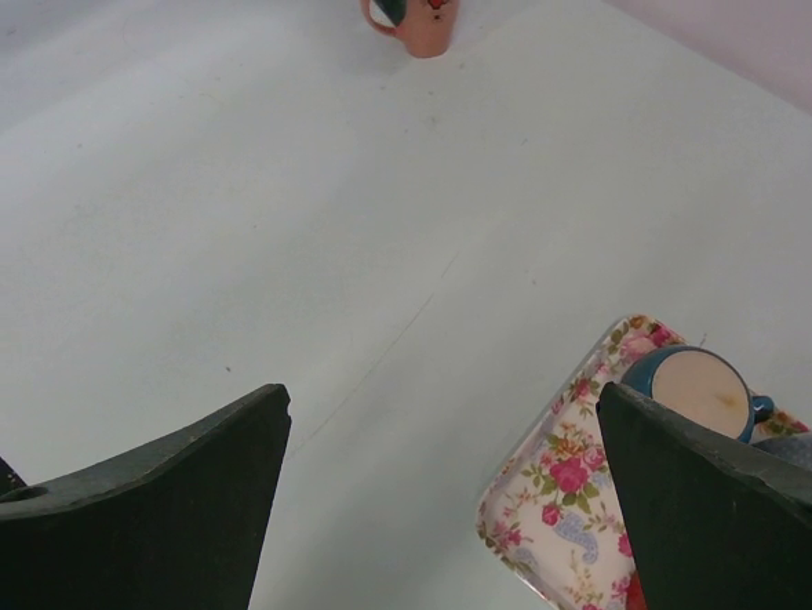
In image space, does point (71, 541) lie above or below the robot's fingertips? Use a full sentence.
In the frame, point (71, 541) is below the robot's fingertips.
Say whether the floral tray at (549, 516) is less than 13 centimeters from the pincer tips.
no
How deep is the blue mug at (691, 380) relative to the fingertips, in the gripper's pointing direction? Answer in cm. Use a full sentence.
Only counting the approach direction, the blue mug at (691, 380) is forward of the fingertip plane by 10.9 centimeters.
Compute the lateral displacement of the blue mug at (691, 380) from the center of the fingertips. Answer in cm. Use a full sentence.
The lateral offset of the blue mug at (691, 380) from the gripper fingertips is 15.4 centimeters to the right.
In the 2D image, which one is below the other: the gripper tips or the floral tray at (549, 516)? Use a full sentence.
In the 2D image, the floral tray at (549, 516) is below the gripper tips.
